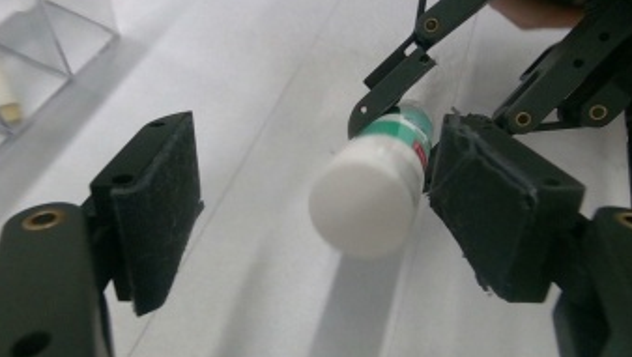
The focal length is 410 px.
depth from camera for the point at (x=45, y=172)
(A) 174 mm
(B) 323 mm
Answer:
A
Which object lies further away from the lens, the point at (x=369, y=152) or the point at (x=287, y=27)?
(A) the point at (x=287, y=27)
(B) the point at (x=369, y=152)
Answer:
A
Looking at this photo, what's the depth of the point at (x=182, y=313)?
(A) 157 mm
(B) 299 mm
Answer:
A
how far is the point at (x=45, y=172) from the point at (x=182, y=313) in real life
(A) 294 mm
(B) 163 mm
(C) 530 mm
(D) 90 mm
Answer:
D
What is the depth value of the point at (x=81, y=193)?
(A) 295 mm
(B) 173 mm
Answer:
B
How long would a straight line from the point at (x=81, y=193) to the point at (x=496, y=58) be?
(A) 260 mm
(B) 125 mm
Answer:
A
What's the depth to the point at (x=374, y=66)?
(A) 251 mm
(B) 127 mm
Answer:
A
